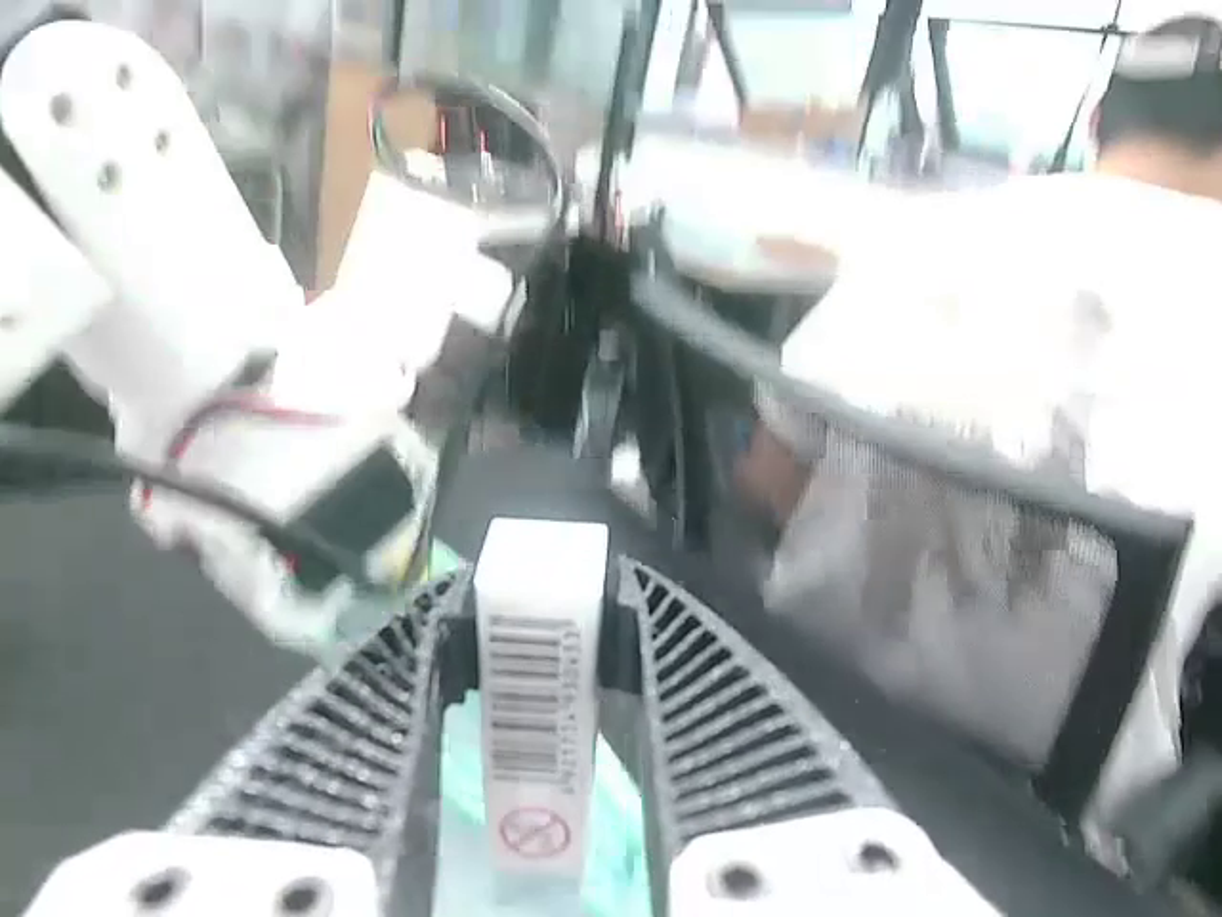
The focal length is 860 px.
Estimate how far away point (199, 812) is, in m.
0.08
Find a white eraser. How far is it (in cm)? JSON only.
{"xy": [539, 690], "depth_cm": 12.7}
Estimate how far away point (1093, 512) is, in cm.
53.2
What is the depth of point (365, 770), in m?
0.09
